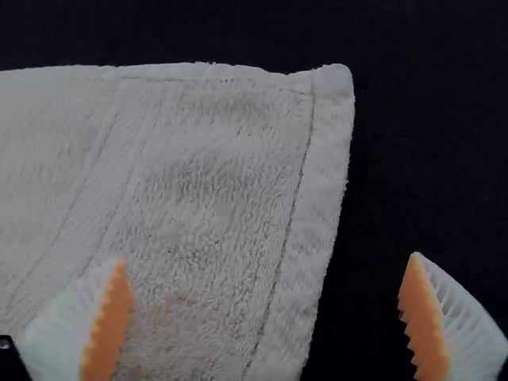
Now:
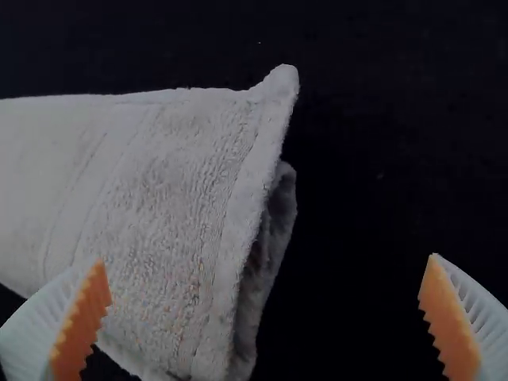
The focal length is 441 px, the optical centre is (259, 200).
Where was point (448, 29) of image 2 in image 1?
out of view
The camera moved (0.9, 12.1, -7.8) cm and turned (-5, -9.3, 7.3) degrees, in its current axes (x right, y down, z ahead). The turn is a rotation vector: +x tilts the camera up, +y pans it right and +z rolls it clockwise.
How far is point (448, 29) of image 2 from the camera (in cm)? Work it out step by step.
Match in image 1: out of view, so can't triangulate
Estimated depth ≈ 15.9 cm
